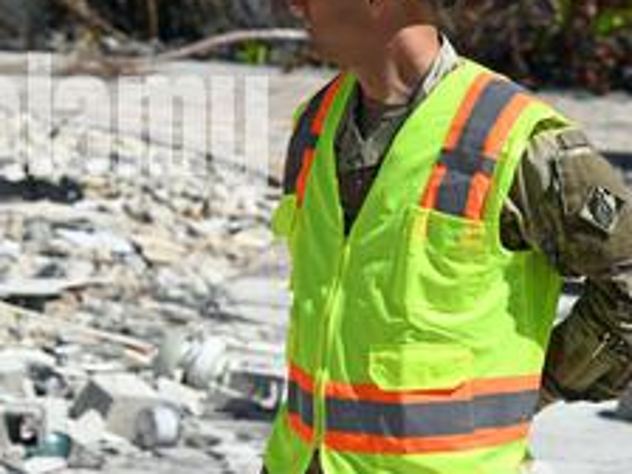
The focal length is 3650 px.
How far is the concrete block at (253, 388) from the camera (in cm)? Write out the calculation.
Edge pixels: (230, 372), (282, 396)
True size ~ 21.0 cm
Size in the image = sqrt((282 - 230)**2 + (396 - 372)**2) = 57 px
Depth = focal length * true size / size in the image = 3650 * 21.0 / 57 = 1344.7 cm
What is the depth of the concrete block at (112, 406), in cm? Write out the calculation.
Edge pixels: (88, 379), (154, 407)
True size ~ 24.6 cm
Size in the image = sqrt((154 - 88)**2 + (407 - 379)**2) = 72 px
Depth = focal length * true size / size in the image = 3650 * 24.6 / 72 = 1247.1 cm
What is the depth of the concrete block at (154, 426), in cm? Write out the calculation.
Edge pixels: (134, 426), (181, 426)
True size ~ 16.1 cm
Size in the image = 181 - 134 = 47 px
Depth = focal length * true size / size in the image = 3650 * 16.1 / 47 = 1250.3 cm
